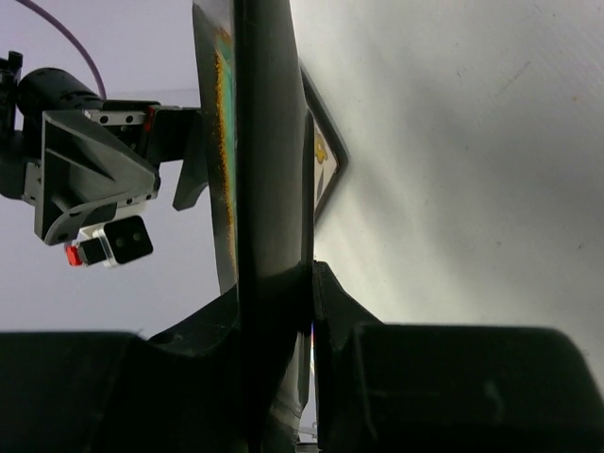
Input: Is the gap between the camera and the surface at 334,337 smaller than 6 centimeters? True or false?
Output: True.
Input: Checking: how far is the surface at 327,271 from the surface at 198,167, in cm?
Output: Approximately 22.4 centimeters.
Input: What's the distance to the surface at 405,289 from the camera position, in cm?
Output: Approximately 38.7 centimeters.
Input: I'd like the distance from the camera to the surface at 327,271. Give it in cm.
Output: Approximately 13.3 centimeters.
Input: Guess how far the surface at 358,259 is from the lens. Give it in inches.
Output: Approximately 18.4 inches.
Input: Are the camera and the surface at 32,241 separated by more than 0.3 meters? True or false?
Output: True.
